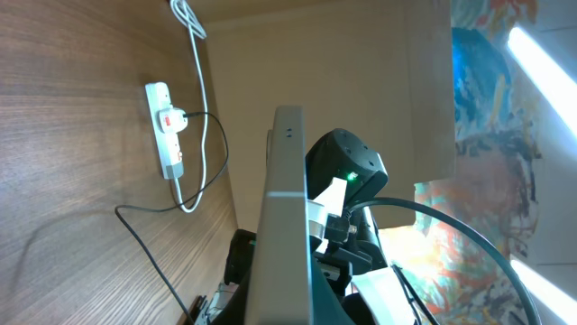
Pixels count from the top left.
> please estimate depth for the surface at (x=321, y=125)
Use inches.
38.5 inches
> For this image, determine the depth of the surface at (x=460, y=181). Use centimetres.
245.8 centimetres
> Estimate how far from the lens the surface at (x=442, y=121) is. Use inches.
36.8 inches
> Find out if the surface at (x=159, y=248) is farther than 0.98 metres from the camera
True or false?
false
